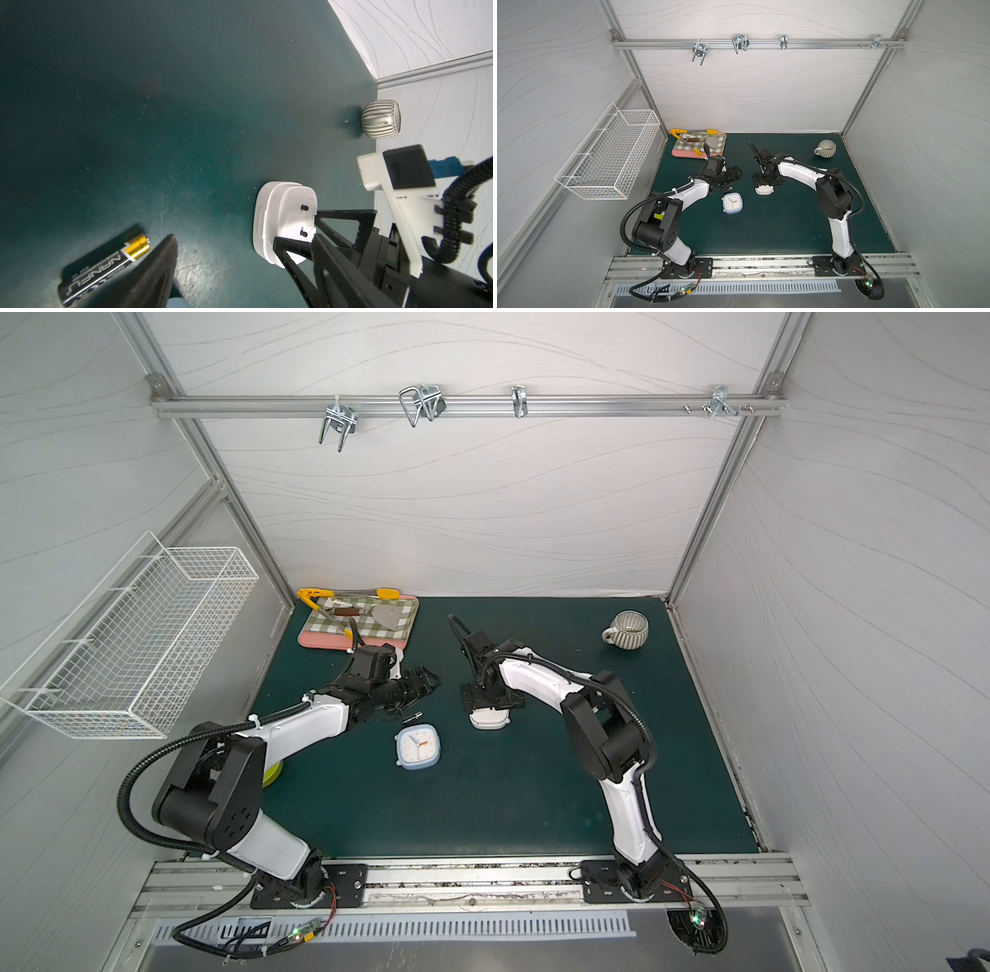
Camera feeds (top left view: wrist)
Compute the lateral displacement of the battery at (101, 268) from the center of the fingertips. That's 9.3cm to the left.
